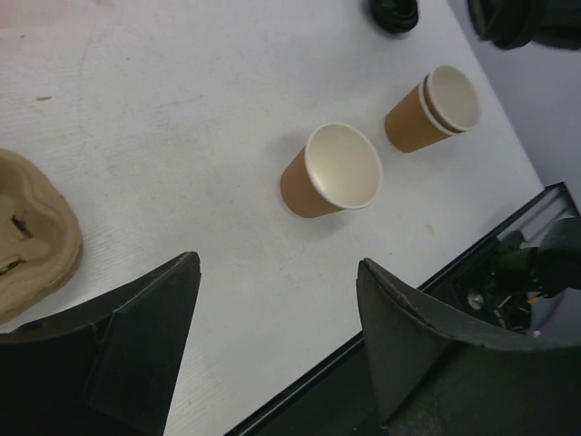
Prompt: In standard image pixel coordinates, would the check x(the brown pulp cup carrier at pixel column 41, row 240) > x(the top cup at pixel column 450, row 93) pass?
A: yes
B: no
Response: B

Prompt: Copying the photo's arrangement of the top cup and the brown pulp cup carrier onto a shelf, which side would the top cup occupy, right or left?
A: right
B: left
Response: A

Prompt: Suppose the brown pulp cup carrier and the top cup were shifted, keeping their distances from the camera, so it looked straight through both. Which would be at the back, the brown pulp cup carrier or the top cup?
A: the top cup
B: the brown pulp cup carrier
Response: A

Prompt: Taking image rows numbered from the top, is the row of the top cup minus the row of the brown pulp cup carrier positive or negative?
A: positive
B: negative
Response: B

